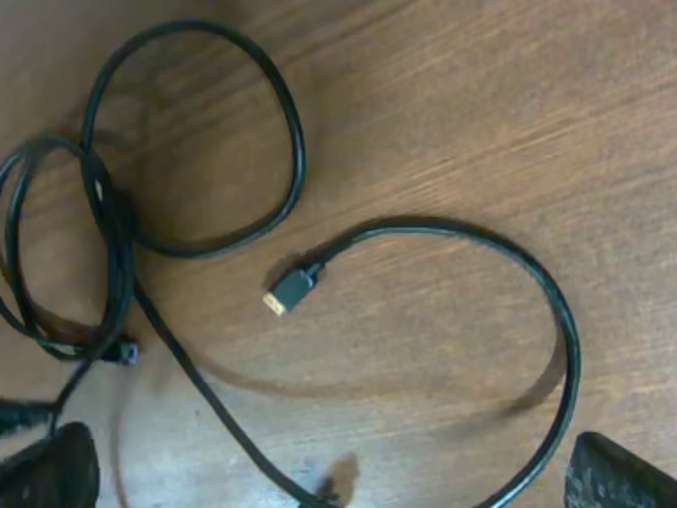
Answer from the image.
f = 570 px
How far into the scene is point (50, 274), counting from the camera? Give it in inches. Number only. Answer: 14.3
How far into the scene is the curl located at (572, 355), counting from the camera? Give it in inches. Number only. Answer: 9.0
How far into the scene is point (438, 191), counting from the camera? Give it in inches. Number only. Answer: 9.7
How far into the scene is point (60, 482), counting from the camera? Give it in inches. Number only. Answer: 3.2
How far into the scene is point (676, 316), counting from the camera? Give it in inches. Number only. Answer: 8.5
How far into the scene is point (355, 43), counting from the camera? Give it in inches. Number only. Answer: 10.0
